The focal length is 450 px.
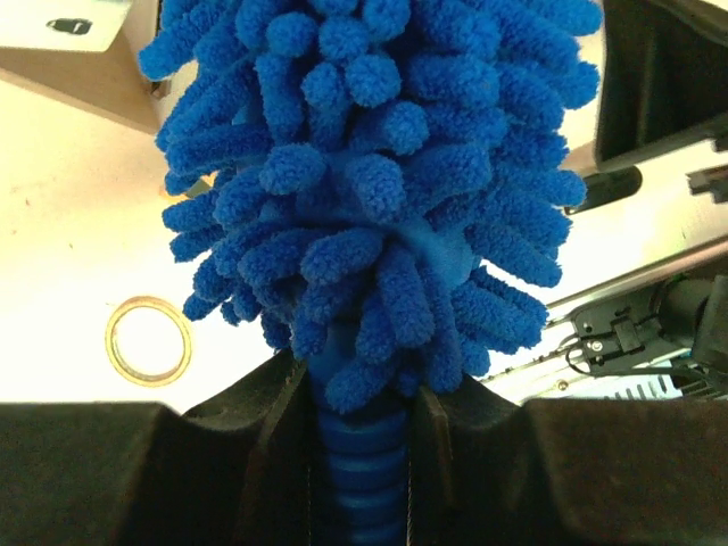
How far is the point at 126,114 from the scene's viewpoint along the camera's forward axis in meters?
0.38

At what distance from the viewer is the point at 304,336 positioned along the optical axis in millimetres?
99

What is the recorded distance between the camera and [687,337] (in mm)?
382

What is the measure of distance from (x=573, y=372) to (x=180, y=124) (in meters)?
0.44

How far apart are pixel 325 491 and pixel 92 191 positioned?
1.498 ft

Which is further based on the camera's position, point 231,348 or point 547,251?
point 231,348

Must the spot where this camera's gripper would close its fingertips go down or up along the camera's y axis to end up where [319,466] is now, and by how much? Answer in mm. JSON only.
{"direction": "down", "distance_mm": 28}

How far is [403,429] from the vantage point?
10.3 centimetres

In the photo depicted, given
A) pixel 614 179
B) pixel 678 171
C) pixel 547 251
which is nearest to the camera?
pixel 547 251

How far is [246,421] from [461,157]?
0.06 metres

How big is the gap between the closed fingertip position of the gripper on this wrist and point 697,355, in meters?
0.30

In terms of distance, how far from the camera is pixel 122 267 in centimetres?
45.6

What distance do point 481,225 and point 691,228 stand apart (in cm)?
42.1

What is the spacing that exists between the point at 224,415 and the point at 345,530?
4.8cm

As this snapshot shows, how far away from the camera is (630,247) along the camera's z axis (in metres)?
0.42

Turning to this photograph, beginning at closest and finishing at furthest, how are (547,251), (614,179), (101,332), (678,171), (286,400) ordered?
(286,400)
(547,251)
(614,179)
(678,171)
(101,332)

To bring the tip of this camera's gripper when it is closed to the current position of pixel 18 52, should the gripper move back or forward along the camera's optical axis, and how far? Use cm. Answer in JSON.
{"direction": "forward", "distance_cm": 12.4}

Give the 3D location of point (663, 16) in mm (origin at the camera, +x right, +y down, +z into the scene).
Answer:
(106, -91, 157)

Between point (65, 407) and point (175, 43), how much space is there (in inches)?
3.69

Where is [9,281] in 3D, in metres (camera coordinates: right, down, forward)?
(-0.374, 0.009, 0.466)

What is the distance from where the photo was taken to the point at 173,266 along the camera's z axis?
0.45m

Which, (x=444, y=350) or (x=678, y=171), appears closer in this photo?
(x=444, y=350)

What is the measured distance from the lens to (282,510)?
73 millimetres

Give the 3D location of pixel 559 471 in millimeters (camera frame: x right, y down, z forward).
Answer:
(15, 16, 35)

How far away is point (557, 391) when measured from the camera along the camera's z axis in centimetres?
43.8

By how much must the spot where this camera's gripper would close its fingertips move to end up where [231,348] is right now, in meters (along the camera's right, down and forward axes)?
(-0.135, 0.060, 0.310)

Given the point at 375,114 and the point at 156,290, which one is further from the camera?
the point at 156,290
